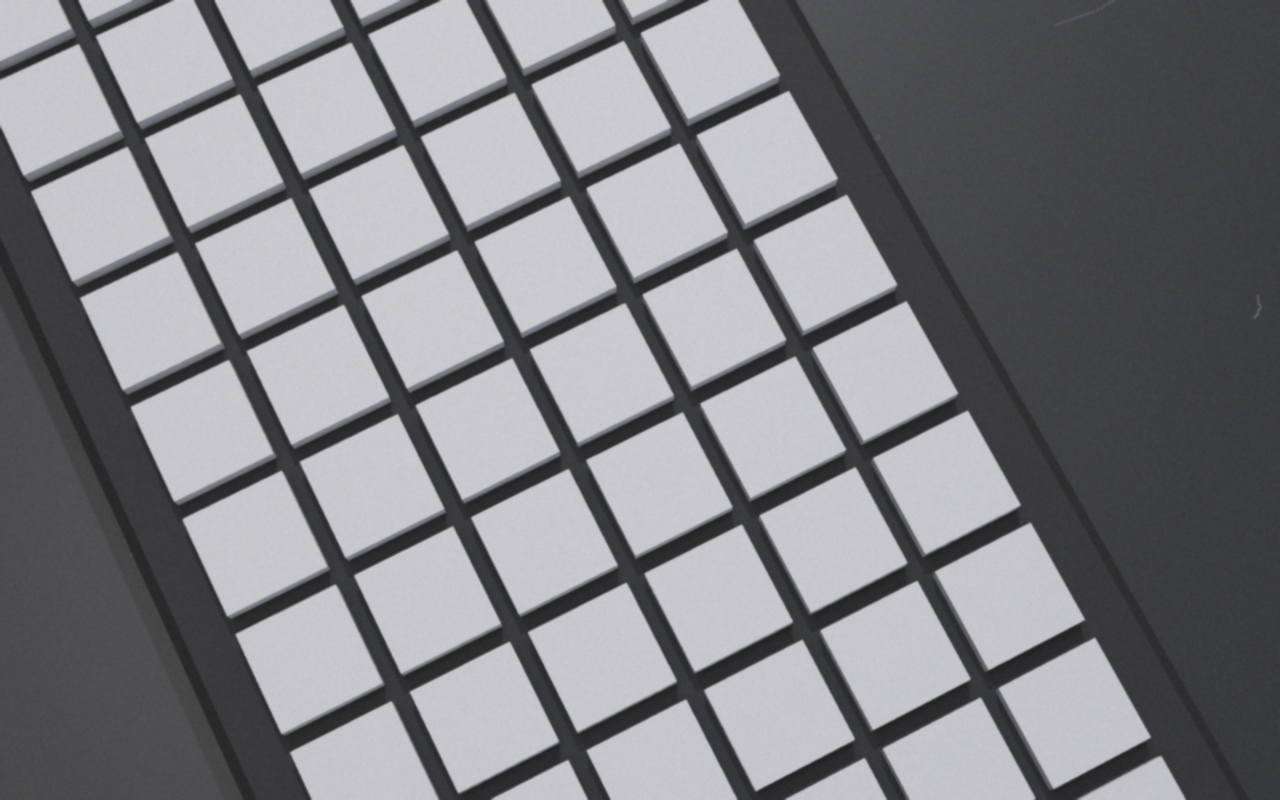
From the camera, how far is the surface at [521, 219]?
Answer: The camera is 312 mm from the surface at [521, 219].
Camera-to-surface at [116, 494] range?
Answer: About 303 mm.
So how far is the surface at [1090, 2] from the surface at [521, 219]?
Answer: 103 mm or so.
